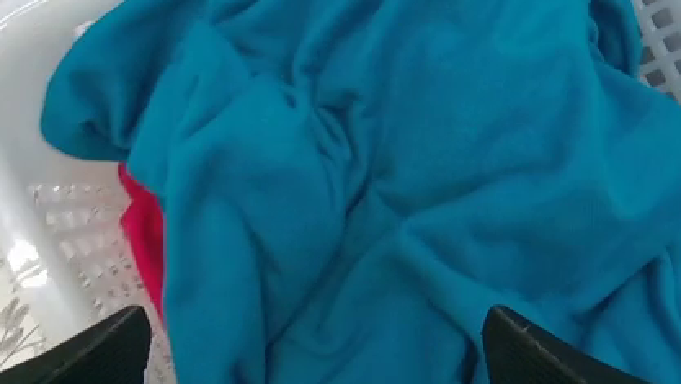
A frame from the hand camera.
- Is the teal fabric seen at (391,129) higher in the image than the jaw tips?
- Yes.
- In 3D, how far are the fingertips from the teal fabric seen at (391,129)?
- 63 millimeters.
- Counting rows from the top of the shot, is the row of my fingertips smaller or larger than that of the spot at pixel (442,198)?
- Larger.
